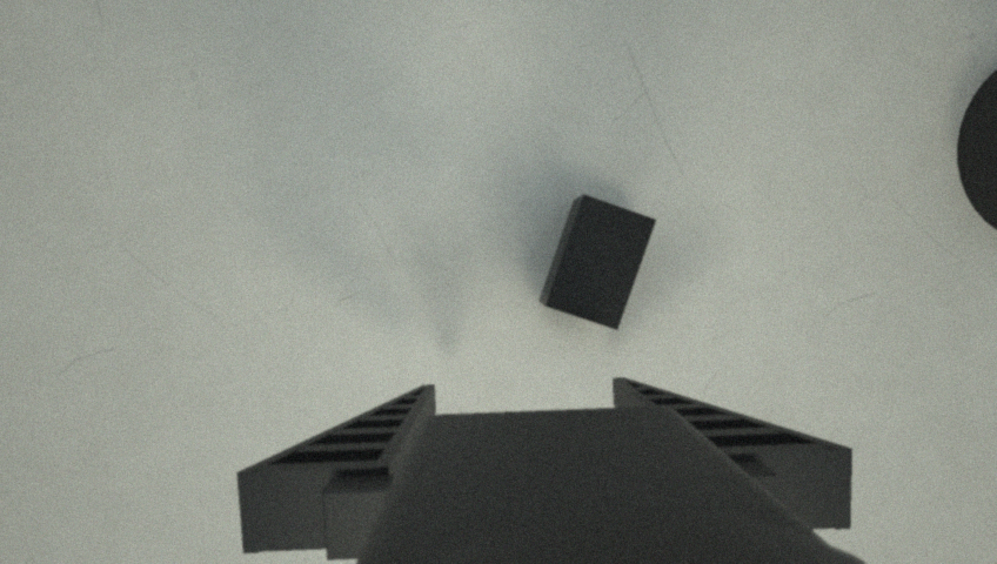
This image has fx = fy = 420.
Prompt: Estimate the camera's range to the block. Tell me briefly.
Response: Around 17.1 cm.

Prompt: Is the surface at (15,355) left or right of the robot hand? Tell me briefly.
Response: Left, that's it.

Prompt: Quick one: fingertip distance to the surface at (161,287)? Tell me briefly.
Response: My estimate: 16.5 cm.

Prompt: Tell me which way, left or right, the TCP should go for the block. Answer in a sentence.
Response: For the block, it's right.

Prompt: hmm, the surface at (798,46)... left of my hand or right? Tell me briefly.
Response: Confirmed: right.

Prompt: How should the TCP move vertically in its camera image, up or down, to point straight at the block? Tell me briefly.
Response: Direction: up.

